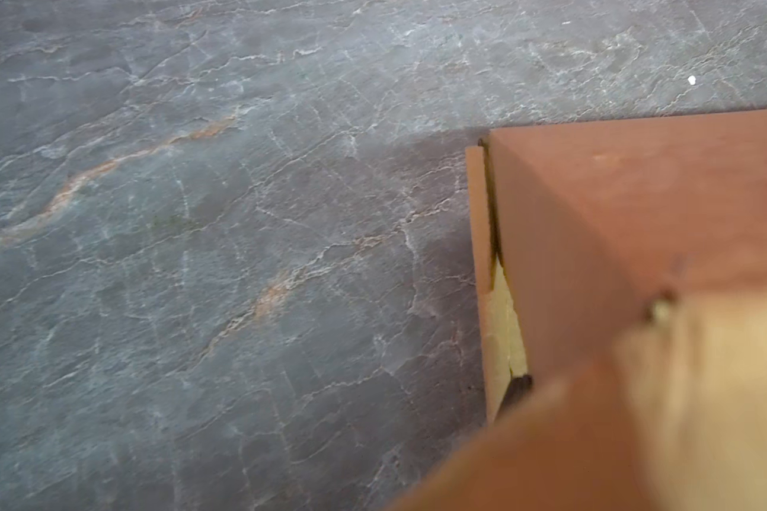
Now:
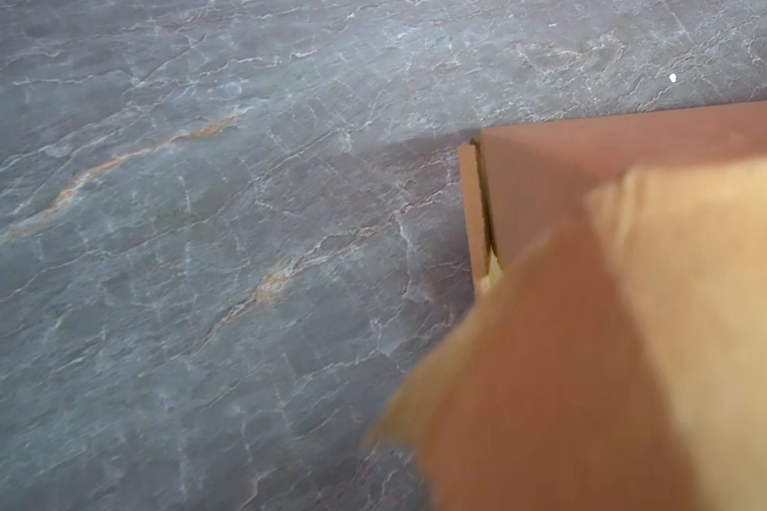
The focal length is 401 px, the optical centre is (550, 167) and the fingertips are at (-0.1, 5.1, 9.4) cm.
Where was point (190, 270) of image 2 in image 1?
[187, 280]
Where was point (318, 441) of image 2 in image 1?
[317, 466]
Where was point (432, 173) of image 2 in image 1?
[440, 180]
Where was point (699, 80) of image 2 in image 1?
[719, 83]
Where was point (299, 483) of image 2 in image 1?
out of view
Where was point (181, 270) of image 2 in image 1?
[178, 280]
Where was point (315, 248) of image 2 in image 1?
[317, 258]
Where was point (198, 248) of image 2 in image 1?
[196, 257]
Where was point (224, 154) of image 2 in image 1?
[224, 157]
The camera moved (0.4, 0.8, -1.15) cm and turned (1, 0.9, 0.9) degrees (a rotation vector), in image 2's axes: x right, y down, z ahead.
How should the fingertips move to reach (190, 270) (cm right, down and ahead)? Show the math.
Same point in image 1: (187, 280)
Lens distortion: small
With the camera's turn undone = (187, 280) rotated by (-1, -0.9, -0.9) degrees = (175, 295)
Shift in y = 295 − 270 = 25 px
Pixels from centre = 295 − 167 = 128 px
Depth = (focal length × move down − pixels from centre × move ahead) ÷ shift = (401 × 0.8 − 128 × (-1.15)) ÷ 25 = (320.8 − (-147.2)) ÷ 25 = 468 ÷ 25 = 18.7 cm
Right of the camera ≈ -16.8 cm
Down from the camera ≈ 4.5 cm
From the fingertips = (right, down, depth) − fingertips = (-16.8, 4.5, 18.7) − (-0.1, 5.1, 9.4) = (-16.7, -0.6, 9.3) cm
Between the fingers? no
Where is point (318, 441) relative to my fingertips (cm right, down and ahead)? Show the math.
Same point in image 1: (317, 466)
Lens distortion: small
With the camera's turn undone = (317, 466) rotated by (-1, -0.9, -0.9) degrees = (310, 484)
Shift in y = 484 − 441 = 43 px
Pixels from centre = 484 − 167 = 317 px
Depth = (focal length × move down − pixels from centre × move ahead) ÷ shift = (401 × 0.8 − 317 × (-1.15)) ÷ 43 = (320.8 − (-364.55)) ÷ 43 = 685.35 ÷ 43 = 15.9 cm
Right of the camera ≈ -9.2 cm
Down from the camera ≈ 10.2 cm
From the fingertips = (right, down, depth) − fingertips = (-9.2, 10.2, 15.9) − (-0.1, 5.1, 9.4) = (-9.1, 5.1, 6.5) cm
Between the fingers? no
